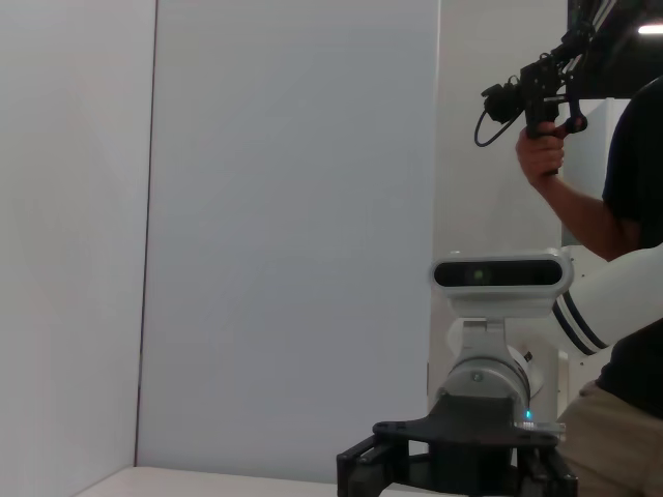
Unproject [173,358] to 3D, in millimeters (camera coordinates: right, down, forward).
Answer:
(-205, 146, 860)

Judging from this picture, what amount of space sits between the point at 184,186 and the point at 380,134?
274mm

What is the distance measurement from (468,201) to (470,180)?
5.3 cm

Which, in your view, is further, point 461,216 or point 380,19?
point 461,216

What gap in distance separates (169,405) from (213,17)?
1.738ft

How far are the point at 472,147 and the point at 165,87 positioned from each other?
3.112ft

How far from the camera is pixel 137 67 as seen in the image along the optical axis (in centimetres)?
81.1

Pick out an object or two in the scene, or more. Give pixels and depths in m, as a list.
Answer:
- person [622,238]: 1.005 m

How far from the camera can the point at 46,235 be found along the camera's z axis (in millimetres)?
641

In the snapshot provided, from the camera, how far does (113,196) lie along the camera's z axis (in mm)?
768

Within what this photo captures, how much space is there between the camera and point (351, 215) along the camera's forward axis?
832 mm

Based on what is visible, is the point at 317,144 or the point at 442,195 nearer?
the point at 317,144

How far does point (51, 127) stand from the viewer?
25.38 inches

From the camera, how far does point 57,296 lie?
667mm

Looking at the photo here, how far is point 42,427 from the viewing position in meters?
0.67

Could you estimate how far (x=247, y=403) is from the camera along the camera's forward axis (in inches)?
33.34

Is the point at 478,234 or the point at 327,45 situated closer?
the point at 327,45

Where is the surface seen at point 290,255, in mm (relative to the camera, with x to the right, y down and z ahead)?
(-46, 5, 842)
